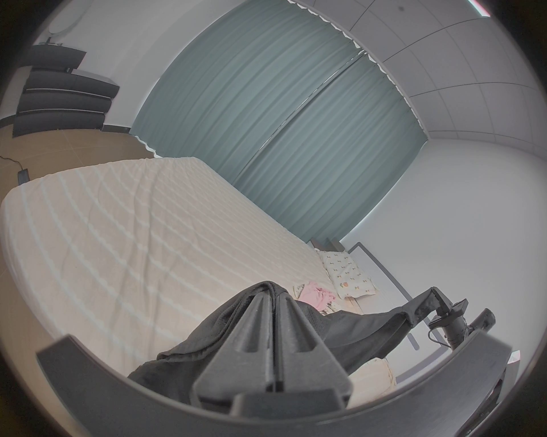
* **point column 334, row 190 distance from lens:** 1.78 m.
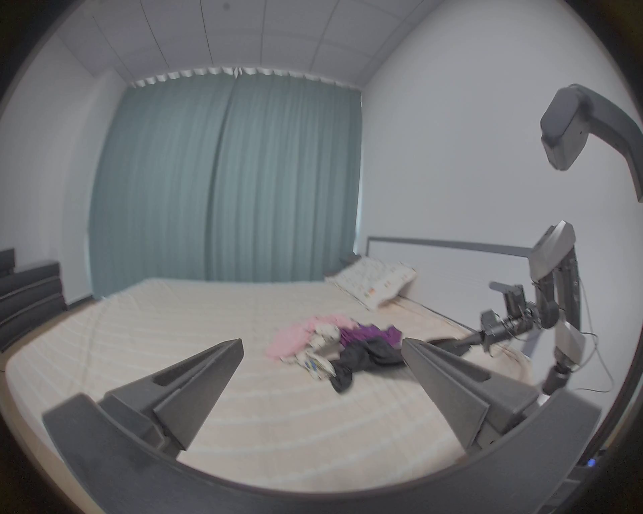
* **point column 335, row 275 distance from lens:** 1.89 m.
